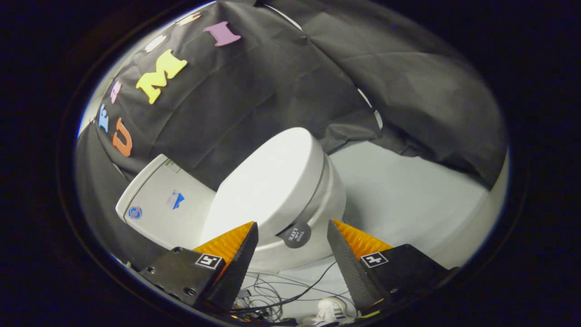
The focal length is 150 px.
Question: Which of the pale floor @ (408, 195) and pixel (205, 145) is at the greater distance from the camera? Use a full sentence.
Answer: Of the pale floor @ (408, 195) and pixel (205, 145), the more distant from the viewpoint is pixel (205, 145).

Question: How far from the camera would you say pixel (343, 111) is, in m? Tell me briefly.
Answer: The distance between the lens and pixel (343, 111) is 0.858 m.

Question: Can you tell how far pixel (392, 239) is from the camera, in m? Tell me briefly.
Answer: The image puts pixel (392, 239) at a depth of 0.333 m.

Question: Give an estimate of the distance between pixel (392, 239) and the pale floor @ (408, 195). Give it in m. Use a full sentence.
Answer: The distance of pixel (392, 239) from the pale floor @ (408, 195) is about 0.206 m.

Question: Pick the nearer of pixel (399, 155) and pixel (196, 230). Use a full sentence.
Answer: Comparing how far pixel (399, 155) and pixel (196, 230) are from the camera, the nearer is pixel (196, 230).

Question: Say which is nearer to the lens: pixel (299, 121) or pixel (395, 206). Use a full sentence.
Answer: Looking at pixel (299, 121) and pixel (395, 206), the camera sits closer to pixel (395, 206).

